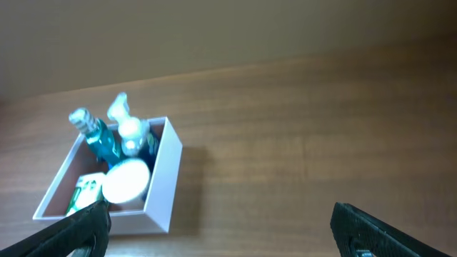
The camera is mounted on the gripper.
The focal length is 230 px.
Question: I need the width of the teal bottle. Report lengths in inches. Tell me briefly.
Answer: The true width of the teal bottle is 1.6 inches.

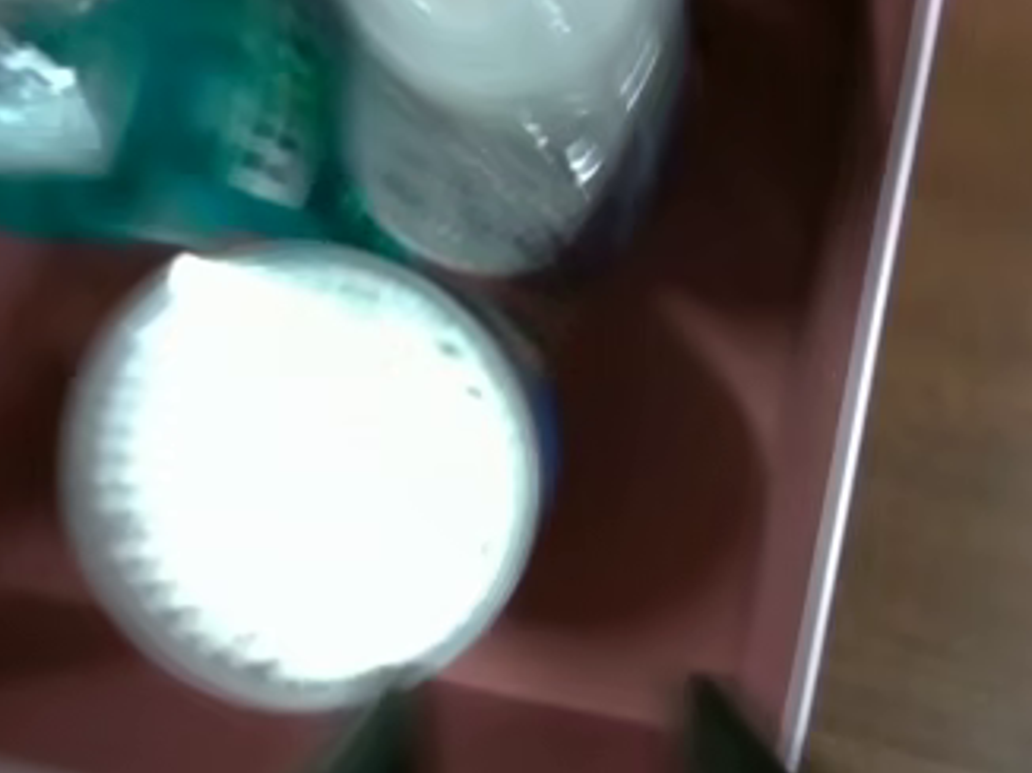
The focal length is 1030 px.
Question: I need the width of the round white-lidded jar. Report lengths in inches. Tell me briefly.
Answer: The true width of the round white-lidded jar is 3.4 inches.

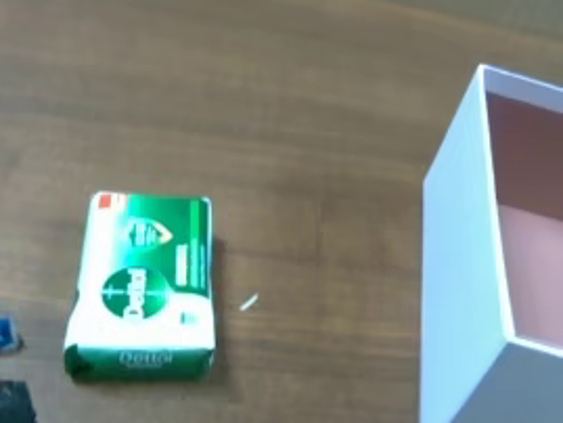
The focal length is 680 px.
Question: I need the width of the green soap box seen at [141, 319]. Report lengths in inches. Tell me briefly.
Answer: The true width of the green soap box seen at [141, 319] is 2.1 inches.

